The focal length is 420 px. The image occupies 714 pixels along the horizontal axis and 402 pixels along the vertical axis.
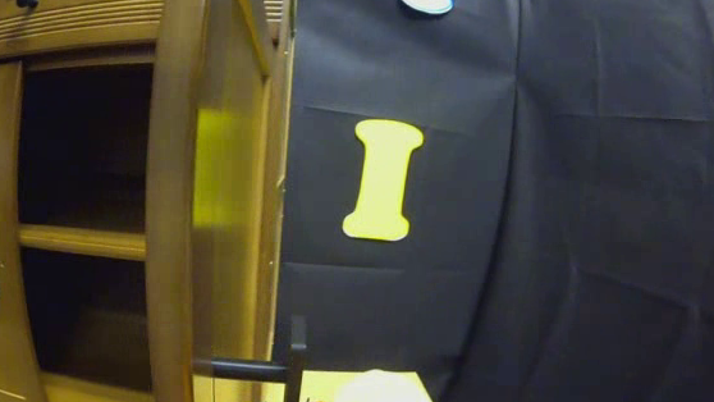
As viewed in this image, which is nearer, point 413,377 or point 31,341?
point 31,341

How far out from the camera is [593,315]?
2.440ft

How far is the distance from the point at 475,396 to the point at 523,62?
1048 millimetres

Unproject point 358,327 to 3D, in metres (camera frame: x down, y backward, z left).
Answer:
(0.365, -1.010, -0.014)

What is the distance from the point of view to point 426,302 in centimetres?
104.9

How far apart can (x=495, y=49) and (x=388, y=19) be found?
31.3 cm

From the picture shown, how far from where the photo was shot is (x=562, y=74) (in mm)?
897

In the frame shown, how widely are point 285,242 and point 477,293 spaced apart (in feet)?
1.830

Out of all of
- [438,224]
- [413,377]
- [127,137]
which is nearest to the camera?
[127,137]

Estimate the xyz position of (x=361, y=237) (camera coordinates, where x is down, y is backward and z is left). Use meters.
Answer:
(0.099, -0.982, -0.012)

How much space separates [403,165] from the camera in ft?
3.232

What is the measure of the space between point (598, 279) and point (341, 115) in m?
0.706

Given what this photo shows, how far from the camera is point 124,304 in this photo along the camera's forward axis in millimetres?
721

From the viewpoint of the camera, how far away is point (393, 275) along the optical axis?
3.331ft

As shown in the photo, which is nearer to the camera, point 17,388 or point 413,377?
point 17,388

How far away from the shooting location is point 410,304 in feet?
3.404

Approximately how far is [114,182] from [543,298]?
0.980 meters

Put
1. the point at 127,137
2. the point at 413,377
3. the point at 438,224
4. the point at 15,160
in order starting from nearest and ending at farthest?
the point at 15,160
the point at 127,137
the point at 413,377
the point at 438,224

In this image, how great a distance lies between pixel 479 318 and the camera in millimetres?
1079

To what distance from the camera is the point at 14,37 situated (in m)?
0.287

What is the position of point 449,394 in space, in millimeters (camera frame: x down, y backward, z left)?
(654, -1104, -310)

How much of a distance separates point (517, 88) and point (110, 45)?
1012 millimetres

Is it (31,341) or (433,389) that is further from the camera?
(433,389)
